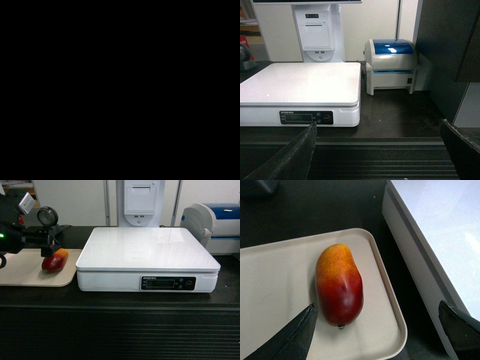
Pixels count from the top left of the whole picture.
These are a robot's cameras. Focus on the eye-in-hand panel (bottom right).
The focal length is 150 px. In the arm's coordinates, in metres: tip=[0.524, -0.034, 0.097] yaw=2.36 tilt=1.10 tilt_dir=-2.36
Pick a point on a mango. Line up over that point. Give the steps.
Mango: pixel (338, 285)
Spot straight below the gripper: (371, 337)
Error right in the picture ≈ -0.039 m
Error up in the picture ≈ 0.049 m
Picture right, in the arm's axes = (cos(yaw), sin(yaw)) = (cos(2.36), sin(2.36)) = (-0.710, 0.704)
Picture up, in the arm's axes = (-sin(yaw), cos(yaw)) = (-0.704, -0.710)
Move = error right * picture right + error up * picture up = -0.039 * (-0.710, 0.704) + 0.049 * (-0.704, -0.710) = (-0.007, -0.062) m
Target = tip + move = (0.524, -0.034) + (-0.007, -0.062) = (0.517, -0.096) m
Distance to move = sqrt((-0.007)^2 + (-0.062)^2) = 0.062 m
Lined up already (within 0.02 m)? 0.062 >= 0.02, so no
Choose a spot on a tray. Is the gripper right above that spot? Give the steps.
Tray: pixel (274, 281)
Spot straight below the gripper: (371, 337)
Error right in the picture ≈ -0.153 m
Error up in the picture ≈ 0.086 m
Picture right, in the arm's axes = (cos(yaw), sin(yaw)) = (cos(2.36), sin(2.36)) = (-0.710, 0.704)
Picture up, in the arm's axes = (-sin(yaw), cos(yaw)) = (-0.704, -0.710)
Move = error right * picture right + error up * picture up = -0.153 * (-0.710, 0.704) + 0.086 * (-0.704, -0.710) = (0.048, -0.169) m
Target = tip + move = (0.524, -0.034) + (0.048, -0.169) = (0.572, -0.203) m
Distance to move = sqrt(0.048^2 + (-0.169)^2) = 0.176 m
Lined up (within 0.02 m)? 0.176 >= 0.02, so no
